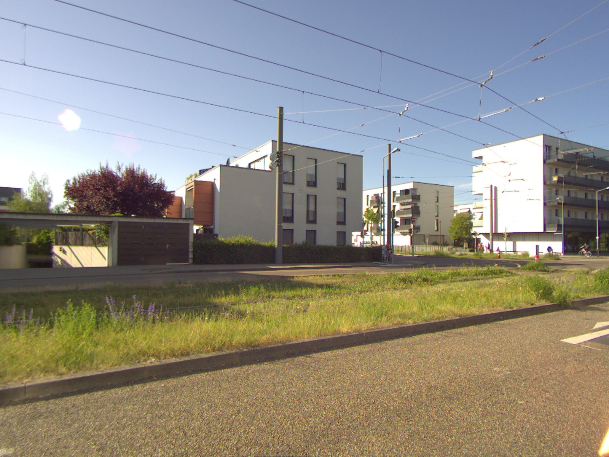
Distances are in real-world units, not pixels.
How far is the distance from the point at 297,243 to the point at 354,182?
1084 centimetres

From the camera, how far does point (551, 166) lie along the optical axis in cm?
5619

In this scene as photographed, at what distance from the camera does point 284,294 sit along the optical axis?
10084 millimetres

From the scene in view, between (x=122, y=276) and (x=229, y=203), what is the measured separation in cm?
1373

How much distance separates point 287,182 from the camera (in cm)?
2988

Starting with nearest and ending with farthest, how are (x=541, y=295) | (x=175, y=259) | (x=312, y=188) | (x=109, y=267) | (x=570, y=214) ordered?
(x=541, y=295) → (x=109, y=267) → (x=175, y=259) → (x=312, y=188) → (x=570, y=214)

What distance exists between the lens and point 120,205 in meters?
25.7

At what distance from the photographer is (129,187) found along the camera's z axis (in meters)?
26.4

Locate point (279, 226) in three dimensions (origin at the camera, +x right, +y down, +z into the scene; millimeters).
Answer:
(-1983, -122, 29314)

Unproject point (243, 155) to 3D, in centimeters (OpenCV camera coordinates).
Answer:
(-553, -634, 3360)

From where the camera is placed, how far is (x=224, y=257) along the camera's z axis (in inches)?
893

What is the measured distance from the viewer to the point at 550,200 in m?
53.7

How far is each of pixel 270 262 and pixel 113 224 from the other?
29.5 feet

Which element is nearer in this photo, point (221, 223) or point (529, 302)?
point (529, 302)

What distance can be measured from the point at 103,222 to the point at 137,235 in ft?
12.7

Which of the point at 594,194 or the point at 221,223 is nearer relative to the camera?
the point at 221,223

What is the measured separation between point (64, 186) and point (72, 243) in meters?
6.66

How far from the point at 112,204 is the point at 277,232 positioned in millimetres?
12185

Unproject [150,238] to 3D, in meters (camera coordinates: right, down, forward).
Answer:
(-8.66, 0.54, 20.62)

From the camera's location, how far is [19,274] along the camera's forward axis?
562 inches

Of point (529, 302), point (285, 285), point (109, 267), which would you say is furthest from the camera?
point (109, 267)

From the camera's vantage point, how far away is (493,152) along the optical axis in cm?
6051
